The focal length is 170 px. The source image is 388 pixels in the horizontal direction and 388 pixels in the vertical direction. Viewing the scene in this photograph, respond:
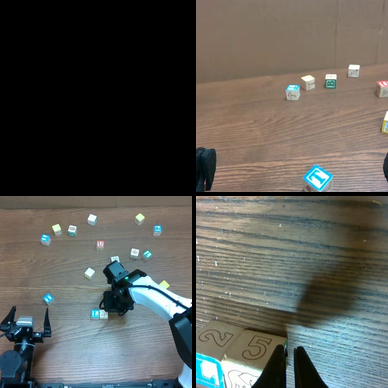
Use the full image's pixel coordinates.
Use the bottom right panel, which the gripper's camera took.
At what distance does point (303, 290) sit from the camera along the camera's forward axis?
0.10m

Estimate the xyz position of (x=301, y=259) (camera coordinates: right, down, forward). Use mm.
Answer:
(5, -17, 92)

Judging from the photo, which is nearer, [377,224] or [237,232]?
[377,224]

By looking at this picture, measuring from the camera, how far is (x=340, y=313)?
0.323 feet

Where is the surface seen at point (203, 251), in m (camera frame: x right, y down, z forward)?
(-0.054, -0.025, 0.107)

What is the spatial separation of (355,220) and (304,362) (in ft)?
0.22

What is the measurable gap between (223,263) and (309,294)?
0.06 m

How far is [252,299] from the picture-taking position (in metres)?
0.11

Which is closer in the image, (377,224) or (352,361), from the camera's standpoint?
(377,224)

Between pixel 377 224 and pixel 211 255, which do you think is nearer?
pixel 377 224

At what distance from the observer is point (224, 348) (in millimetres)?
105

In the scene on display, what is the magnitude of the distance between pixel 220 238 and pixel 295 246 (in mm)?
45

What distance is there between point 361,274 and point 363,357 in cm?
5.5

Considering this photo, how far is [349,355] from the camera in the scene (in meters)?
0.11

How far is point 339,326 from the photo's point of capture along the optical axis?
0.335 feet

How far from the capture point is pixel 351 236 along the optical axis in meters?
0.08

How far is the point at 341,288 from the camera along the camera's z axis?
92 millimetres

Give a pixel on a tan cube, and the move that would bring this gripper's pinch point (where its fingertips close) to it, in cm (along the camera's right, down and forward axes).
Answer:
[252, 348], offset (-2.5, 0.0, 1.1)
